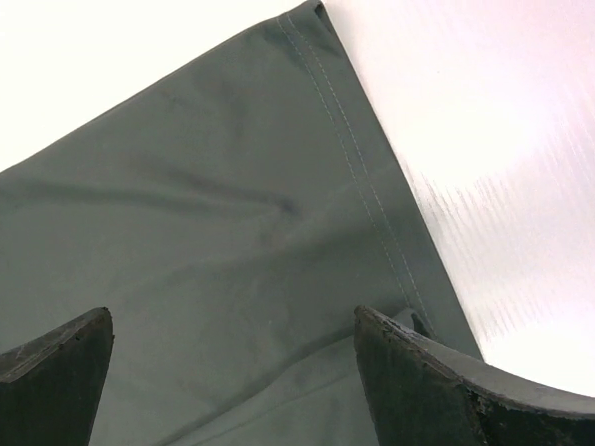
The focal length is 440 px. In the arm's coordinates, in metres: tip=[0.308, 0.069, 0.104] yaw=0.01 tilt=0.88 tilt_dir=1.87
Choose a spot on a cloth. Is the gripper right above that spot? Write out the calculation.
Cloth: pixel (212, 215)
Where the gripper would land: (285, 299)
Gap right in the picture ≈ -0.040 m
Gap up in the picture ≈ 0.044 m
Picture right, in the arm's axes = (cos(yaw), sin(yaw)) = (cos(0.01), sin(0.01)) = (1.000, 0.010)
Picture up, in the arm's axes = (-sin(yaw), cos(yaw)) = (-0.010, 1.000)
Move = gap right × picture right + gap up × picture up = -0.040 × (1.000, 0.010) + 0.044 × (-0.010, 1.000) = (-0.040, 0.044) m
New position = tip + move = (0.308, 0.069) + (-0.040, 0.044) = (0.268, 0.113) m
Distance to move = √((-0.040)² + 0.044²) = 0.059 m
Lined up (within 0.02 m)? 0.059 ≥ 0.02, so no
